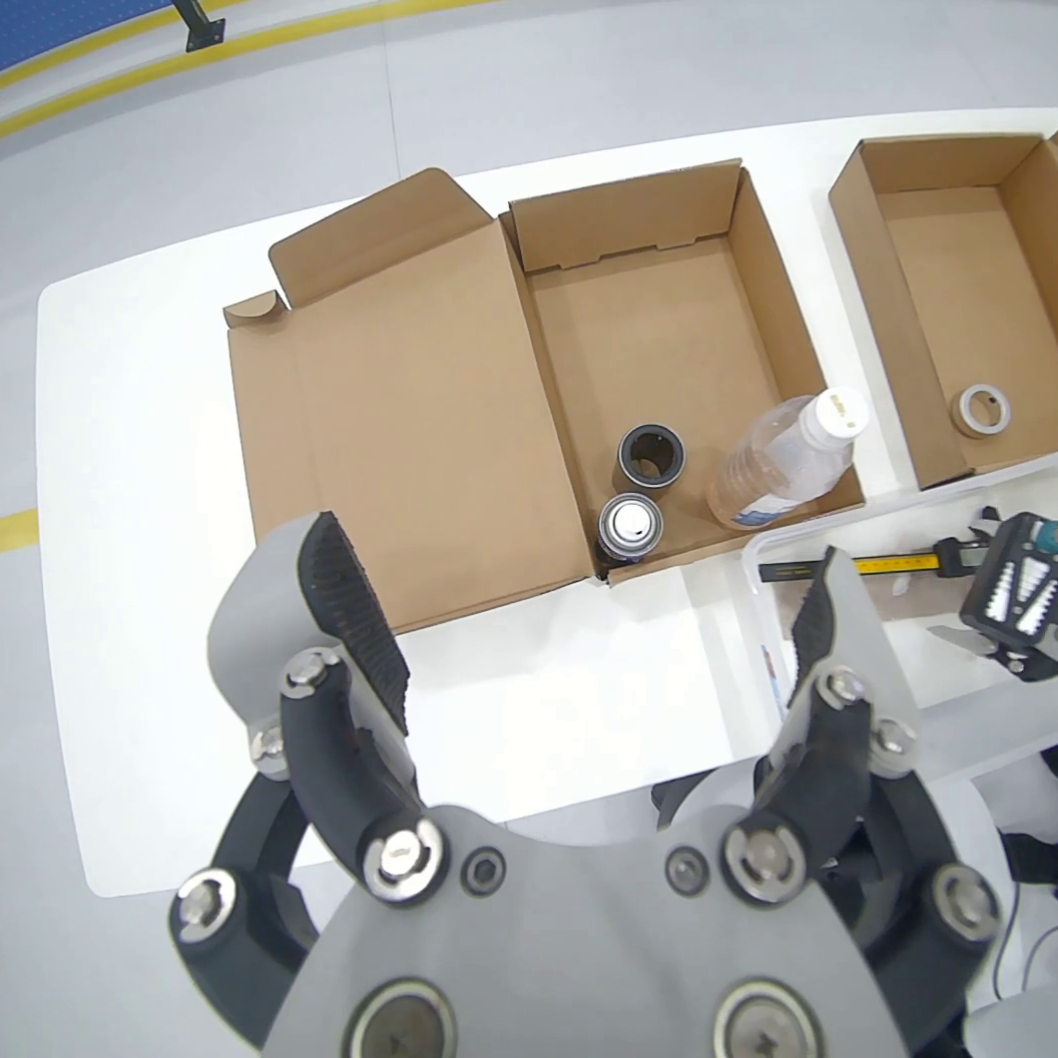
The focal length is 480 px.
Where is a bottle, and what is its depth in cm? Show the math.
Pixel: (786, 465)
Edge pixels: (762, 415), (815, 500)
Span in the image = sqrt((815 - 762)^2 + (500 - 415)^2) = 100 px
Real span ≈ 6.5 cm
Depth = focal length * real span / span in the image = 480 * 6.5 / 100 = 31.2 cm
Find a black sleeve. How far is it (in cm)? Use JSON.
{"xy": [651, 456], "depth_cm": 38.6}
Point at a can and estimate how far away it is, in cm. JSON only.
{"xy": [628, 524], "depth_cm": 31.9}
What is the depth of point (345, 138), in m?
1.37
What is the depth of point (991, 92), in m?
1.48
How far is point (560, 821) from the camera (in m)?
1.07
